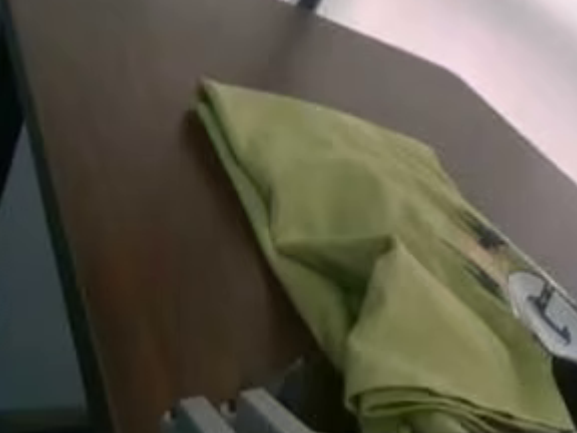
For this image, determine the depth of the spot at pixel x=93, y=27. 17.7 inches
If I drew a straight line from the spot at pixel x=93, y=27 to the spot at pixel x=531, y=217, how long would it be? 14.3 inches
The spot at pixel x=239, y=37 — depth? 23.0 inches
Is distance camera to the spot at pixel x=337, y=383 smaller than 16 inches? Yep
